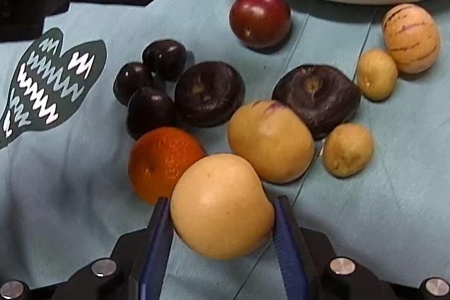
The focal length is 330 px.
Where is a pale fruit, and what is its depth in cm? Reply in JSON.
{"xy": [221, 208], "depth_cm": 10.3}
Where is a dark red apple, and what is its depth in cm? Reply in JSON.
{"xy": [259, 16], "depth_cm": 19.4}
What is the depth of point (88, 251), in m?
0.19
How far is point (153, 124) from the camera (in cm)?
19.3
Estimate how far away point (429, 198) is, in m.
0.15
